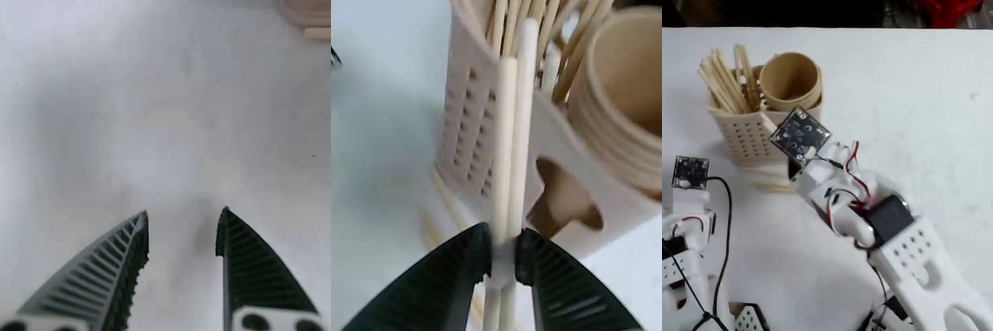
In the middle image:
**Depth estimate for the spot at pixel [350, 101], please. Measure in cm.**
34.4 cm

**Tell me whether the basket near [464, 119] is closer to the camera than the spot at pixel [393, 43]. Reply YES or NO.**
YES

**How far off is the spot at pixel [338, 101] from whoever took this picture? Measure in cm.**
34.2 cm

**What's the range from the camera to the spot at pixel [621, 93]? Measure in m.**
0.209 m

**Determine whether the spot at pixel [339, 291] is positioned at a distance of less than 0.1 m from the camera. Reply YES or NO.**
NO

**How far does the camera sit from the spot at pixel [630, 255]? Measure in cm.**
32.8 cm

